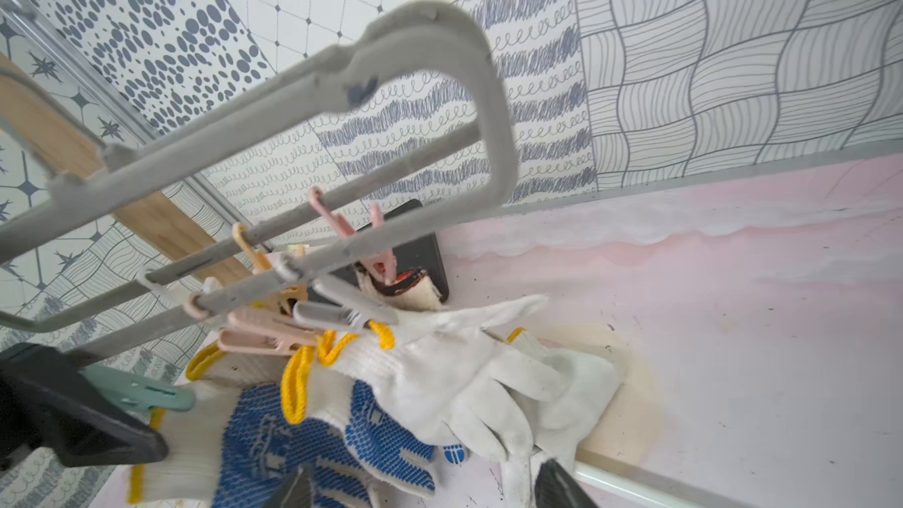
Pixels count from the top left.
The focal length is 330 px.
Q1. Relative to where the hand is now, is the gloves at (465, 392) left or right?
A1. right

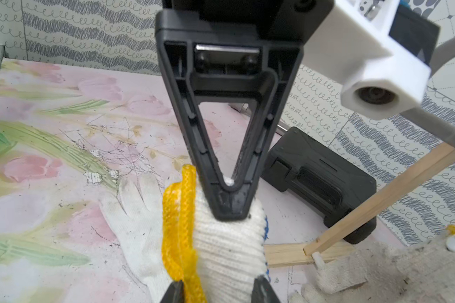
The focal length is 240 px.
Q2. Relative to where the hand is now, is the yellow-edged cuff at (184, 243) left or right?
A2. left

